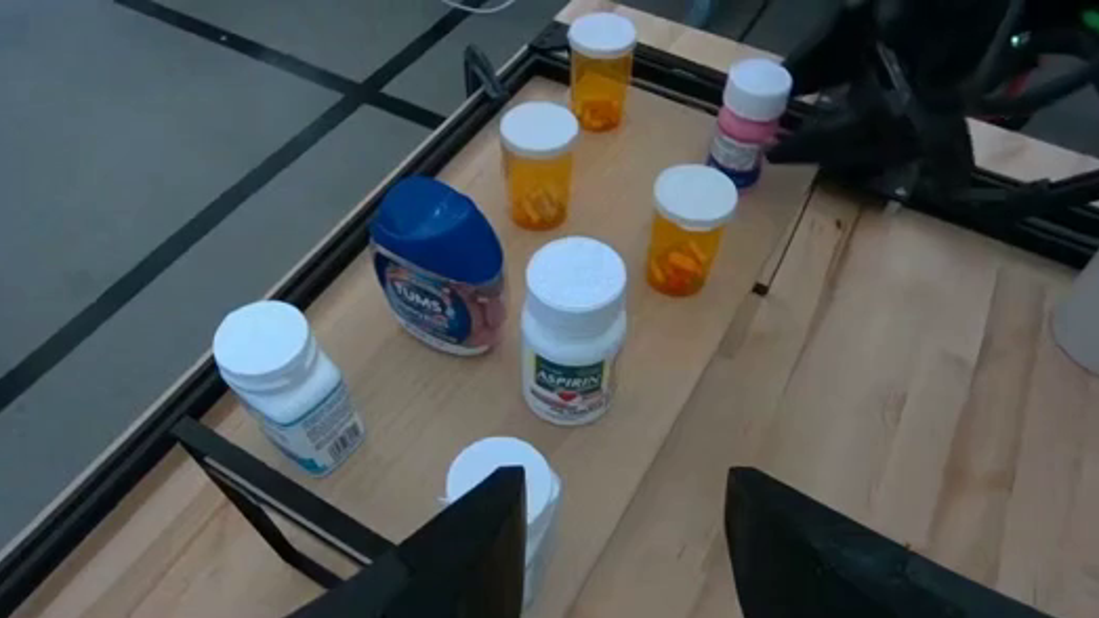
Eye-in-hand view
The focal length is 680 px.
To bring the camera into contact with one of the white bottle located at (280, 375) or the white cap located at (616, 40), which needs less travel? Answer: the white bottle
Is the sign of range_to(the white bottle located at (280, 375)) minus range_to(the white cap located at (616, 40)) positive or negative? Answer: negative
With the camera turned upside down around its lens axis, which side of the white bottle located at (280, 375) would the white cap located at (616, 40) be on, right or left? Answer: left
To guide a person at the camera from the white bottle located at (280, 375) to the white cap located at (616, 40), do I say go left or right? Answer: right
